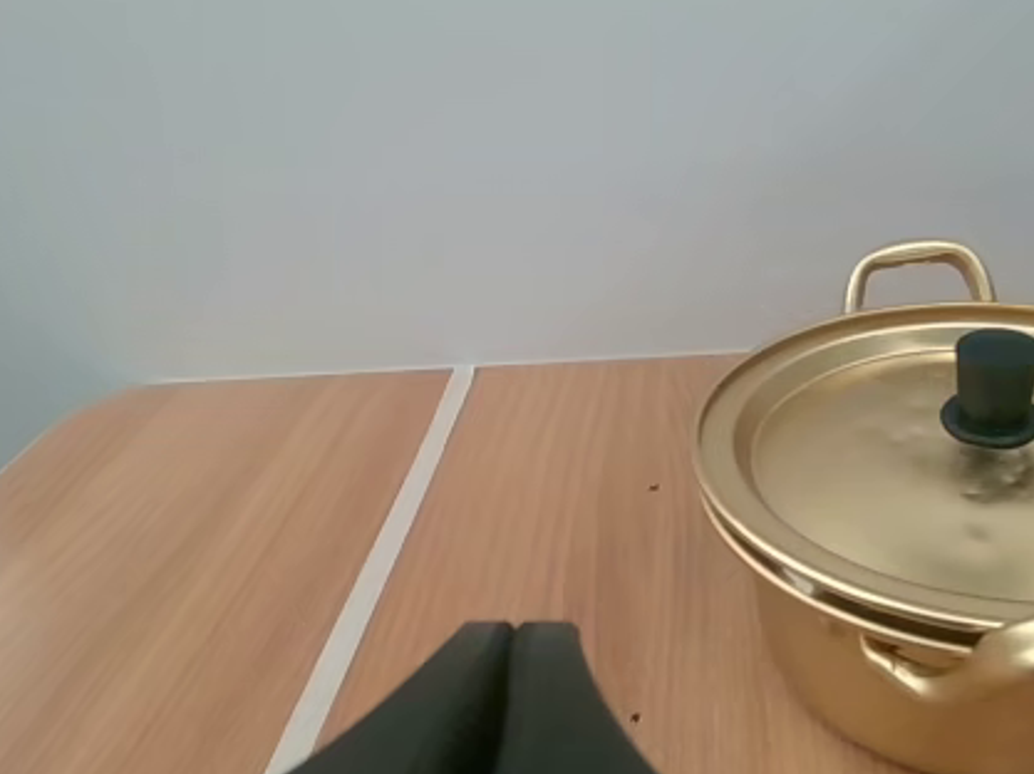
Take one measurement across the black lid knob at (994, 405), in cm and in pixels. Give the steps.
True size ~ 3.3 cm
Endpoints: (994, 328), (994, 447)
Apparent size = 447 - 328 = 119 px
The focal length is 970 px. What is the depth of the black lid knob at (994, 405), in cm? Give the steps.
Depth = focal length * true size / apparent size = 970 * 3.3 / 119 = 26.9 cm
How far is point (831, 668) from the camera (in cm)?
25.3
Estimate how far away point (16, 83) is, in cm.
44.9
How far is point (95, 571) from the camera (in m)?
0.385
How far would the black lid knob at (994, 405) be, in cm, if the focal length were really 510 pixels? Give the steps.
Depth = focal length * true size / apparent size = 510 * 3.3 / 119 = 14.1 cm
